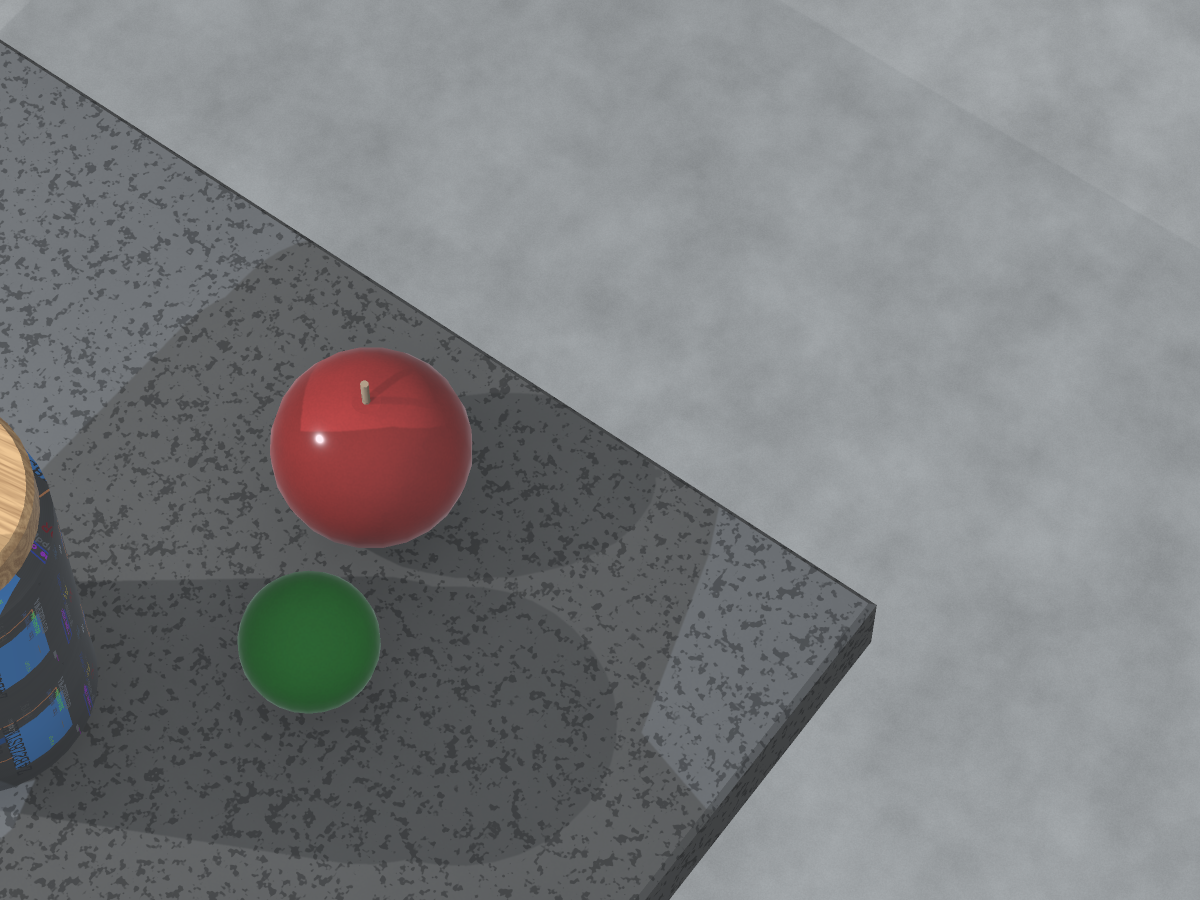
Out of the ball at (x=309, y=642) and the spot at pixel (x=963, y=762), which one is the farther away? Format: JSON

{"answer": "spot at pixel (x=963, y=762)"}

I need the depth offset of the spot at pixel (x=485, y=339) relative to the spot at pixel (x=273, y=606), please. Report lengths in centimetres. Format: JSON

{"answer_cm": 93.3}

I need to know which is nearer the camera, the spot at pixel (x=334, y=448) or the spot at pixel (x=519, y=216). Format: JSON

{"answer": "spot at pixel (x=334, y=448)"}

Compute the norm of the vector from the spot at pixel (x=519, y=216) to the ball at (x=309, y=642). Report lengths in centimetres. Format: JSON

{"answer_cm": 99.8}

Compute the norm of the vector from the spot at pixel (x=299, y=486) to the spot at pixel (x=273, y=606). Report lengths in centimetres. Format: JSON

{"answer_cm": 4.1}

